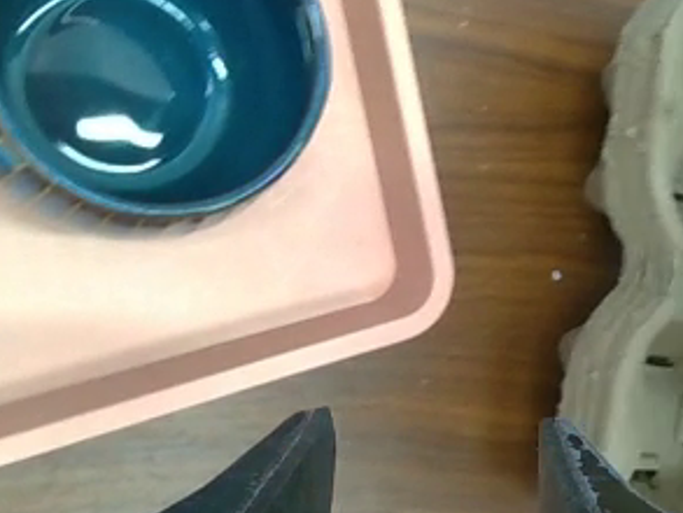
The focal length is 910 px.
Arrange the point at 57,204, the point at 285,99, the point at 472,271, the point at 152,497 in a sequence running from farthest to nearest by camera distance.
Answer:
1. the point at 472,271
2. the point at 152,497
3. the point at 285,99
4. the point at 57,204

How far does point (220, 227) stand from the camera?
28.3 centimetres

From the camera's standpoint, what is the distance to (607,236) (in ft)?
1.180

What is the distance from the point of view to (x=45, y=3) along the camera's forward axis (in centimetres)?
25.3

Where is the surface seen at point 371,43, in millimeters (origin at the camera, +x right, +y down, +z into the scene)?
(10, -66, 284)

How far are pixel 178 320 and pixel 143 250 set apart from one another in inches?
0.91

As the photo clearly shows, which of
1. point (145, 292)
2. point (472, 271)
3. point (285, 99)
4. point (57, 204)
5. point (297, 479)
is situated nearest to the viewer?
point (297, 479)

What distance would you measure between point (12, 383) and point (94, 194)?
82 millimetres

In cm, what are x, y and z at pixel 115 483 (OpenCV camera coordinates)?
(-6.9, 7.0, 29.1)

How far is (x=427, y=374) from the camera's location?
331mm

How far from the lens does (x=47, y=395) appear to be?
0.866 ft

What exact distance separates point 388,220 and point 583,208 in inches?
3.82

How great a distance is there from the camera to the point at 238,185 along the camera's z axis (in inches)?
8.94

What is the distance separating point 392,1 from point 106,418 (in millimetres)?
145

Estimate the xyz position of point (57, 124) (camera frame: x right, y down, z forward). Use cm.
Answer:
(-7.5, -3.5, 26.0)

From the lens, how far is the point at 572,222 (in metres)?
0.353

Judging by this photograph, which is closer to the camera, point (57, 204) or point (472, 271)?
point (57, 204)

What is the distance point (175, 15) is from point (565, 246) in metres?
0.171

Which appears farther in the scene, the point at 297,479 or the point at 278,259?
the point at 278,259

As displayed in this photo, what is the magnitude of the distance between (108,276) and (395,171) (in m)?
0.091

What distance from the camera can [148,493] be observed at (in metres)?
0.295

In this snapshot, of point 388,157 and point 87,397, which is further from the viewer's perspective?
point 388,157

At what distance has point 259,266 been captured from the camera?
288mm
